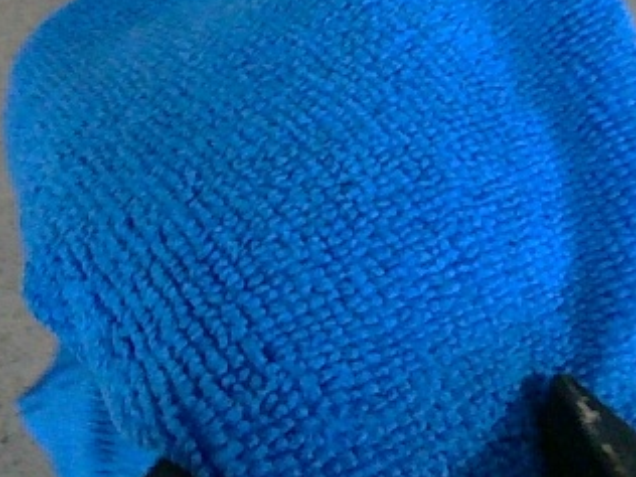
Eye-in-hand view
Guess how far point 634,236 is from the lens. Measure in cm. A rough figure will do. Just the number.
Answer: 11
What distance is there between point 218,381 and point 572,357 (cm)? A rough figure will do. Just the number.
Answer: 5
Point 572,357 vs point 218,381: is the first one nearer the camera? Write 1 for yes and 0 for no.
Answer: 0
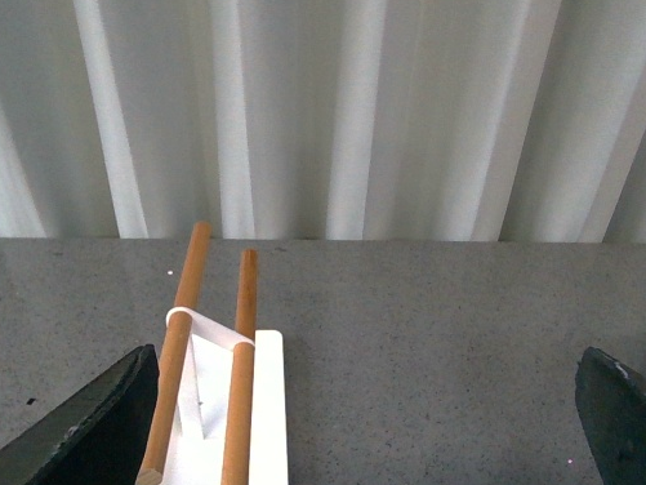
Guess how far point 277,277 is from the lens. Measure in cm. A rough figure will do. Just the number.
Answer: 62
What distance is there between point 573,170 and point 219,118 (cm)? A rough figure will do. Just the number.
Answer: 45
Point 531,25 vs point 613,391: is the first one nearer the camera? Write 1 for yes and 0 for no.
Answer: 0
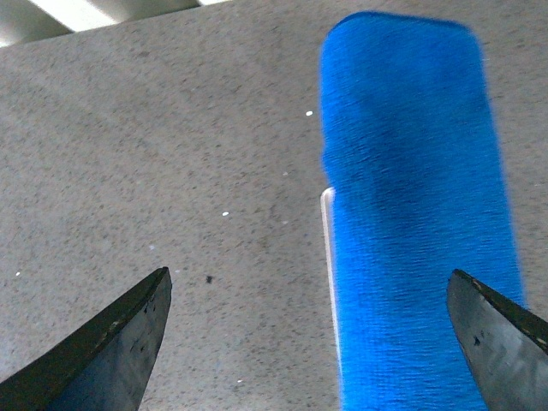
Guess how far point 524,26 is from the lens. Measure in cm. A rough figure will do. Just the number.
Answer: 29
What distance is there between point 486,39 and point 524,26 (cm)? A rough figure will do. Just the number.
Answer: 3
